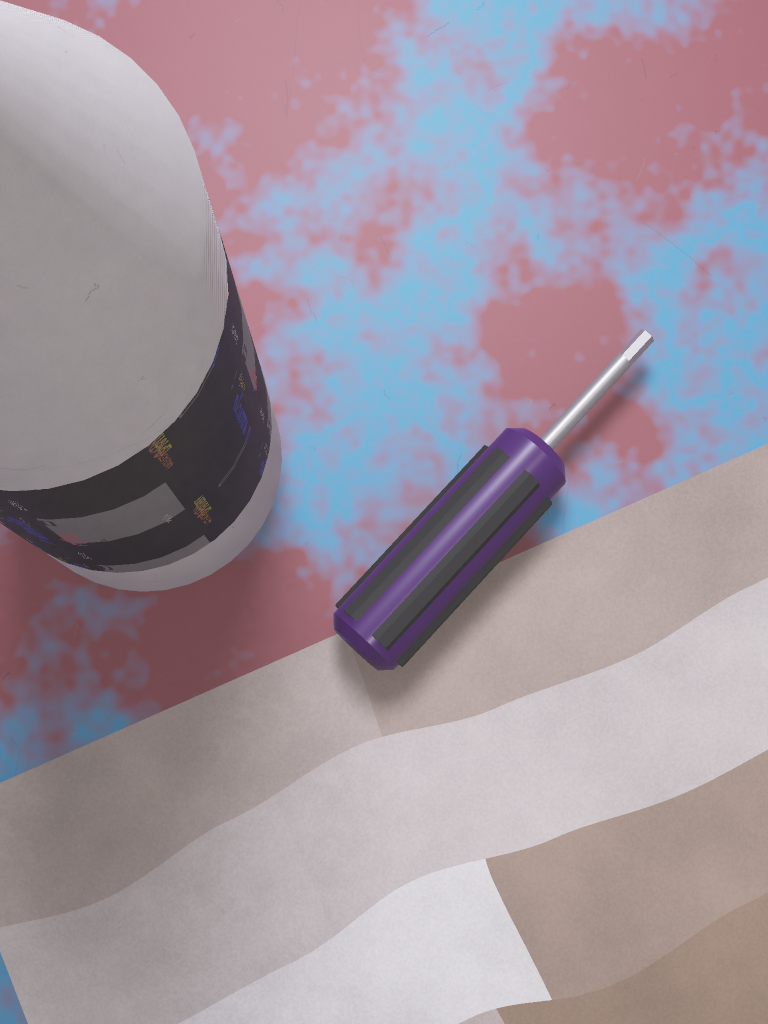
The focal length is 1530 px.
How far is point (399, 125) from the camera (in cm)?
45.1
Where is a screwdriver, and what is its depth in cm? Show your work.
Pixel: (464, 533)
Endpoints: (355, 650), (650, 334)
Size in the image = sqrt((650 - 355)^2 + (650 - 334)^2) = 432 px
True size ≈ 12.0 cm
Depth = focal length * true size / size in the image = 1530 * 12.0 / 432 = 42.5 cm
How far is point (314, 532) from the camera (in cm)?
43.0
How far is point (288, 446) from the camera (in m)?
0.434
